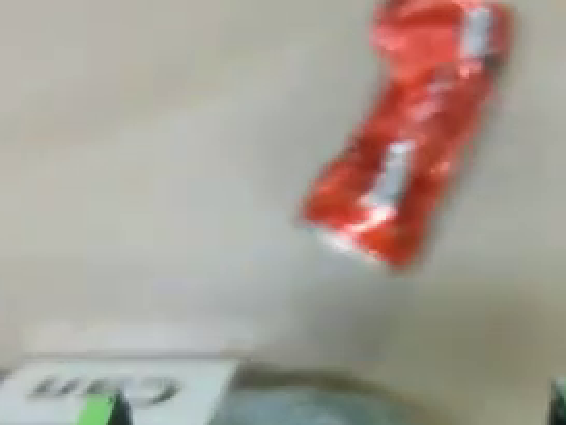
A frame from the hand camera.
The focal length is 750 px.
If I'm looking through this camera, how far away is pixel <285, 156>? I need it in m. about 0.352 m
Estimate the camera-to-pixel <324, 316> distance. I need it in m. about 0.349 m
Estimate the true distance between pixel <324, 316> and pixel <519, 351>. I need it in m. about 0.093 m
